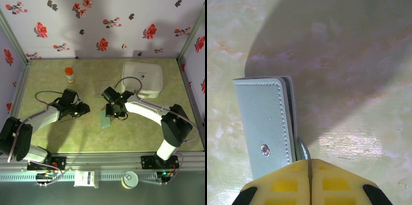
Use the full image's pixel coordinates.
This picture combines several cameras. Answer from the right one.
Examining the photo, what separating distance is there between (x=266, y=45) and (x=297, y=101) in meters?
0.057

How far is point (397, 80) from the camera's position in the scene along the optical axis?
5.35 inches

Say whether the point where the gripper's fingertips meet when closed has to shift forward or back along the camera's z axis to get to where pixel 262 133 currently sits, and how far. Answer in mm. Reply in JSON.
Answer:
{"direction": "forward", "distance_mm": 29}

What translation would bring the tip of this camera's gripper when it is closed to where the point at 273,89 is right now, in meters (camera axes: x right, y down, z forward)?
(-0.022, -0.045, 0.008)

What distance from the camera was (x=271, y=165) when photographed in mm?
129

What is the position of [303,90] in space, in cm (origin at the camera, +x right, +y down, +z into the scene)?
(-0.6, -1.1, 15.1)

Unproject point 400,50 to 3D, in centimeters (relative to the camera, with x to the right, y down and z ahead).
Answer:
(7.1, -4.1, 13.0)

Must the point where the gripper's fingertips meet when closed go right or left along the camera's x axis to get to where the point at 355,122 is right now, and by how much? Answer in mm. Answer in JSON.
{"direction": "right", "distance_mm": 41}

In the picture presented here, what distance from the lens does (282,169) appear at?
0.077 m

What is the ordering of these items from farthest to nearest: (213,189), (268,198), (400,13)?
1. (213,189)
2. (400,13)
3. (268,198)

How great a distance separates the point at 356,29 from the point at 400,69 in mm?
48

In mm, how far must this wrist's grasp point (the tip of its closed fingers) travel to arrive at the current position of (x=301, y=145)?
19

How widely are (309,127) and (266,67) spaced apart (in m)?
0.069

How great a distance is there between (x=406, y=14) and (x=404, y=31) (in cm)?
1.1

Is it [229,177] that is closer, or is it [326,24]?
[326,24]

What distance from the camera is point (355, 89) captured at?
0.469 ft

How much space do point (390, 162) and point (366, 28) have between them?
121 mm

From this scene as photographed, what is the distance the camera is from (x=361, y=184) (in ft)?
0.209

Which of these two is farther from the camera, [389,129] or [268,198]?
[389,129]

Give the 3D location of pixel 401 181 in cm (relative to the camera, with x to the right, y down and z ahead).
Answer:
(8.7, 7.5, 15.7)

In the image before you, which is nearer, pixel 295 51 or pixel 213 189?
pixel 295 51

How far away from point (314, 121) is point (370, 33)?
8.7 centimetres

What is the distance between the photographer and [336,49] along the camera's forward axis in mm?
138

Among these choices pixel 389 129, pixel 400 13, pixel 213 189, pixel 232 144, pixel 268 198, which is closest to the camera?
pixel 268 198

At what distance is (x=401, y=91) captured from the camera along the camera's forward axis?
0.138 meters

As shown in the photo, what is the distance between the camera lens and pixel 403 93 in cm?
13.8

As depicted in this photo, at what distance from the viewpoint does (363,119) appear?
14.8 cm
